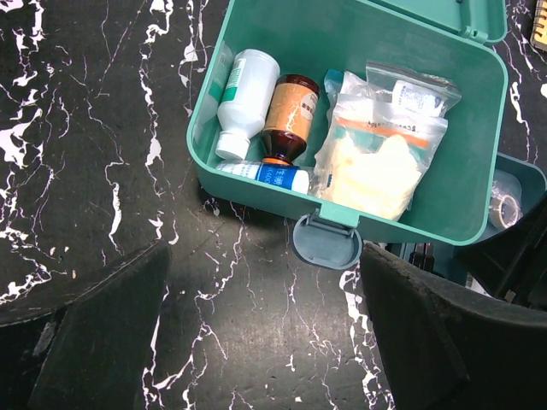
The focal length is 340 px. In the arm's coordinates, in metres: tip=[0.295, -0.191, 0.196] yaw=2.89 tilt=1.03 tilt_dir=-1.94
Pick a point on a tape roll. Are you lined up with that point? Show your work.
Tape roll: pixel (504, 213)
Spot straight below the gripper: (230, 254)
Error right in the picture: about 0.296 m
Error up in the picture: about 0.046 m
Picture right, in the arm's axes = (cos(yaw), sin(yaw)) = (cos(2.89), sin(2.89)) = (-0.969, 0.249)
Picture up, in the arm's axes = (-sin(yaw), cos(yaw)) = (-0.249, -0.969)
Move = error right * picture right + error up * picture up = 0.296 * (-0.969, 0.249) + 0.046 * (-0.249, -0.969) = (-0.298, 0.029) m
Target = tip + move = (0.295, -0.191) + (-0.298, 0.029) = (-0.003, -0.162) m
Distance to move = sqrt((-0.298)^2 + 0.029^2) = 0.299 m
Lined up (within 0.02 m)? 0.299 >= 0.02, so no
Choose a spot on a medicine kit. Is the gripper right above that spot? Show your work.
Medicine kit: pixel (436, 38)
Spot straight below the gripper: (230, 254)
Error right in the picture: about 0.142 m
Error up in the picture: about 0.163 m
Picture right, in the arm's axes = (cos(yaw), sin(yaw)) = (cos(2.89), sin(2.89)) = (-0.969, 0.249)
Picture up, in the arm's axes = (-sin(yaw), cos(yaw)) = (-0.249, -0.969)
Move = error right * picture right + error up * picture up = 0.142 * (-0.969, 0.249) + 0.163 * (-0.249, -0.969) = (-0.178, -0.123) m
Target = tip + move = (0.295, -0.191) + (-0.178, -0.123) = (0.117, -0.314) m
Distance to move = sqrt((-0.178)^2 + (-0.123)^2) = 0.216 m
Lined up (within 0.02 m)? 0.216 >= 0.02, so no
